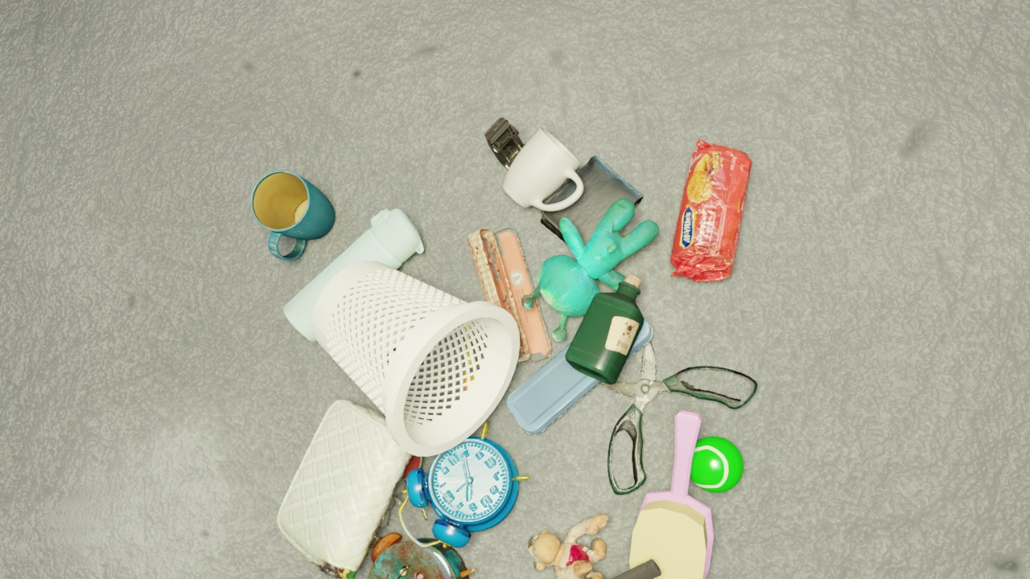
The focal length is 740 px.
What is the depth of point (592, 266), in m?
0.888
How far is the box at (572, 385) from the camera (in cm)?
94.2
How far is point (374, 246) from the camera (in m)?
0.961
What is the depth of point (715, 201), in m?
0.873
